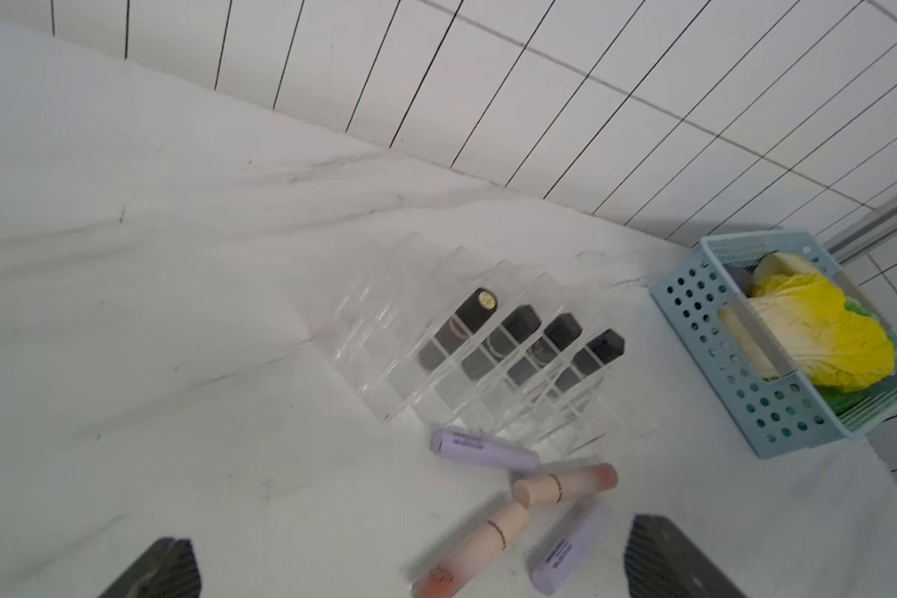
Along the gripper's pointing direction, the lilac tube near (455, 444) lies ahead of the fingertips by 19.3 centimetres.
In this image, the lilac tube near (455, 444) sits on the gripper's right.
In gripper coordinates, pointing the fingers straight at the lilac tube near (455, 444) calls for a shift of 4.9 centimetres to the right and 16.7 centimetres down.
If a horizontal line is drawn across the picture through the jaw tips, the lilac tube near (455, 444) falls above it.
